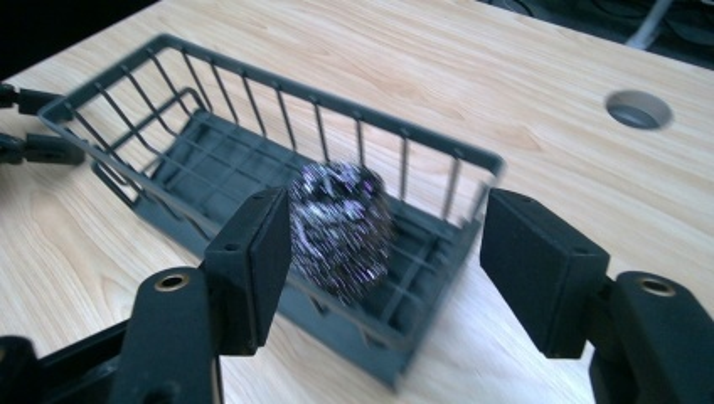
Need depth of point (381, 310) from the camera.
7.8 inches

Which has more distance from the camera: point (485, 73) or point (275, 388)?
point (485, 73)

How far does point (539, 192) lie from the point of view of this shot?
10.4 inches

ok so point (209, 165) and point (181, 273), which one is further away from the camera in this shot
point (209, 165)

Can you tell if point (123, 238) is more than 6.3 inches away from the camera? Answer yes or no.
yes

